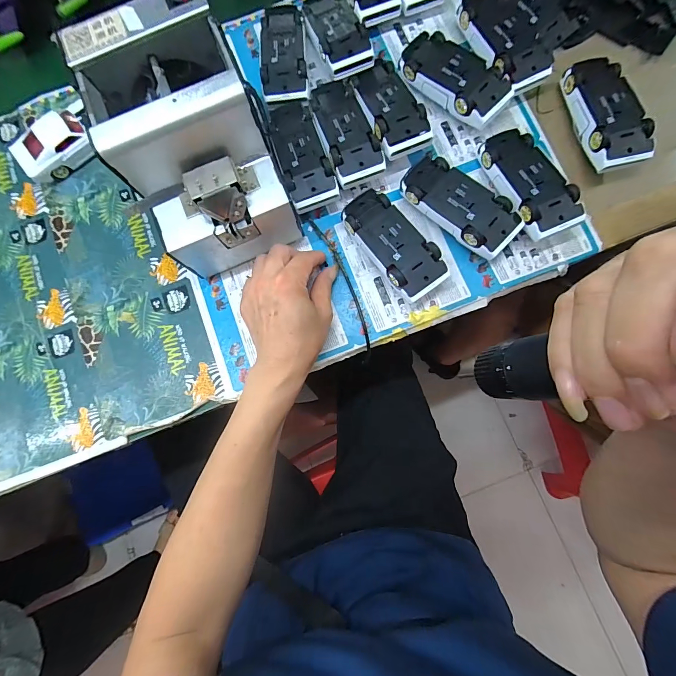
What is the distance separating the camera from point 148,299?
39.0 centimetres

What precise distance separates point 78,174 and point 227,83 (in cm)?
28.5

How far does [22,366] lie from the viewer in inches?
15.37

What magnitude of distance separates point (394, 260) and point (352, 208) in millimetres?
77

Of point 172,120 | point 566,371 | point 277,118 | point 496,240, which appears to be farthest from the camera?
point 277,118

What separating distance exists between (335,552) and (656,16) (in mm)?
742

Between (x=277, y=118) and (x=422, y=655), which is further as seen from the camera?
(x=277, y=118)

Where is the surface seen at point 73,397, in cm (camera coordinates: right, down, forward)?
(-29.7, 6.6, 38.2)

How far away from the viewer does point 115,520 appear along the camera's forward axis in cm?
108.8

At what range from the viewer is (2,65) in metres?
0.45

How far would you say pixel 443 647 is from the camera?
28.6 centimetres

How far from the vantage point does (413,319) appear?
370 mm

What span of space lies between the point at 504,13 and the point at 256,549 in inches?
24.40

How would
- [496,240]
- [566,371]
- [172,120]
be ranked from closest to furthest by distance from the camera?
[566,371] → [172,120] → [496,240]

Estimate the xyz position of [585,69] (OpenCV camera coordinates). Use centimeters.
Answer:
(26.8, -29.1, 37.1)

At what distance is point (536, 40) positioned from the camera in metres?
0.37

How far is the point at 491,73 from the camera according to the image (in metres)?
0.36

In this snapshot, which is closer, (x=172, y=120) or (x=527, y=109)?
(x=172, y=120)

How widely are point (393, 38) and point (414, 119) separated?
15.0 cm

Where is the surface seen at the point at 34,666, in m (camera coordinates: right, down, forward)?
(-0.498, 0.538, 0.560)

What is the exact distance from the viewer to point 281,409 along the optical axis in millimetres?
313

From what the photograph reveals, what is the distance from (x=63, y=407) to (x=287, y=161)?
0.37 metres

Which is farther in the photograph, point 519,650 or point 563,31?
point 563,31
